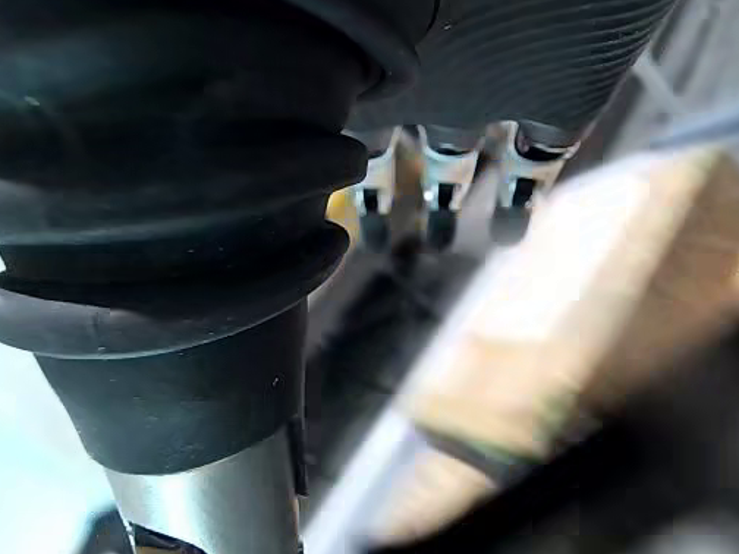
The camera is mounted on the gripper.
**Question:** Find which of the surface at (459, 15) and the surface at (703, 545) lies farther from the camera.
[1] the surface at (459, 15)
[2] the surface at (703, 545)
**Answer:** 2

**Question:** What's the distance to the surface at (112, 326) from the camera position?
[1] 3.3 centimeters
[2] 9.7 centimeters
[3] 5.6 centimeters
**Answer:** 3

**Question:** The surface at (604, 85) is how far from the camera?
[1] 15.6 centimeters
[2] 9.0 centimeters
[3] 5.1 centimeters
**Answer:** 2

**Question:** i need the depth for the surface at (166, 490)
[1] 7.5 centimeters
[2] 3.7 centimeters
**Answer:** 1

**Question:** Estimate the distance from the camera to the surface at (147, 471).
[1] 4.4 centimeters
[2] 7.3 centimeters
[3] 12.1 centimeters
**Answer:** 2

